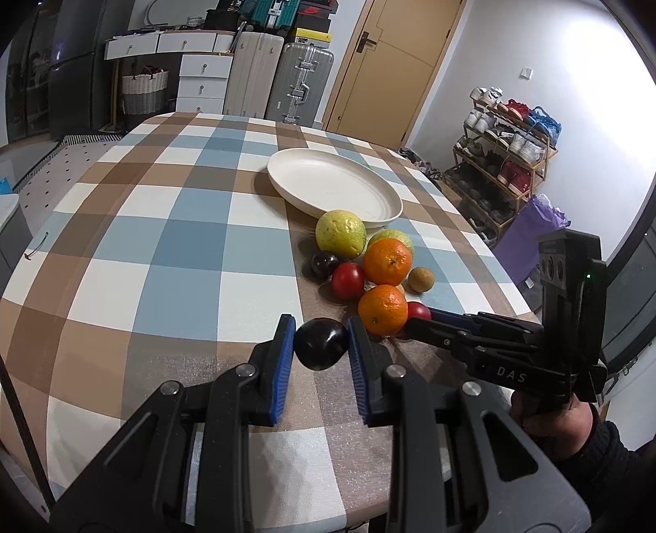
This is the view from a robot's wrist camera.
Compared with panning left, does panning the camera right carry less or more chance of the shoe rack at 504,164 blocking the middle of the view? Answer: more
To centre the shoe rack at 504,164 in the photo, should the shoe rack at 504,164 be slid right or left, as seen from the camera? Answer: left
